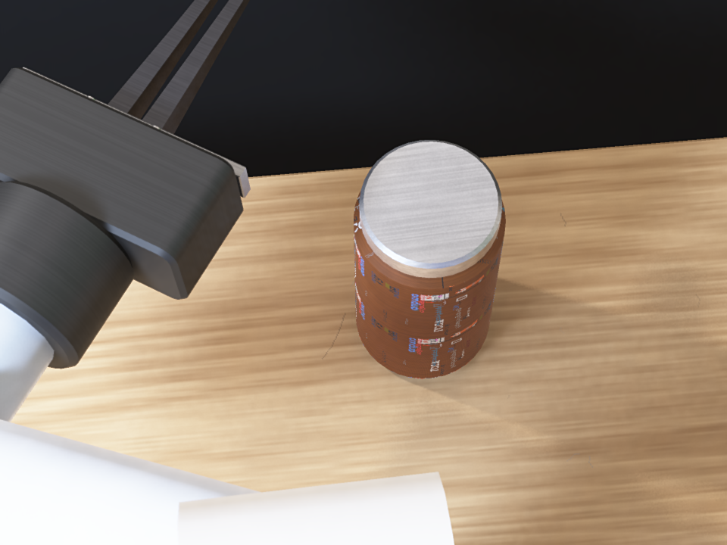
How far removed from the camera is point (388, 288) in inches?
34.35

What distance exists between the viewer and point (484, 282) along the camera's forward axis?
88.0 cm

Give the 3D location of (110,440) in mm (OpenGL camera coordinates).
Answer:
(-138, -91, -967)

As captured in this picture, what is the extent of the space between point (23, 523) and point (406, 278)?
1.002 feet

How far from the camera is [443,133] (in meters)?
1.329

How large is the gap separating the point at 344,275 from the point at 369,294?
10.6cm

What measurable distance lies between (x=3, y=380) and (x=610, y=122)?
2.334 ft

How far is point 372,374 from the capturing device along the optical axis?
0.981 meters

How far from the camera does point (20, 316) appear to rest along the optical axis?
734 millimetres

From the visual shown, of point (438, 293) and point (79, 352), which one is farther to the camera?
point (438, 293)

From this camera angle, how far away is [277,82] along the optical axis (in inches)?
48.65

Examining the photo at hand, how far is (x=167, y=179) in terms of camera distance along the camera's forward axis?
75.7cm

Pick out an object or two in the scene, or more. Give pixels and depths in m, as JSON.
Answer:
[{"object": "jar", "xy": [426, 257], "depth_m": 0.842}]

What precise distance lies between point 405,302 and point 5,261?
0.225m

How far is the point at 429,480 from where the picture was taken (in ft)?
1.643

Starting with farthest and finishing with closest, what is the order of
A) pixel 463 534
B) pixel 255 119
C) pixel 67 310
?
1. pixel 255 119
2. pixel 463 534
3. pixel 67 310

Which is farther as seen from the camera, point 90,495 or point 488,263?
point 488,263

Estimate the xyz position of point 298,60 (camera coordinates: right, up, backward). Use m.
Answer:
(-0.044, 0.144, -1.212)
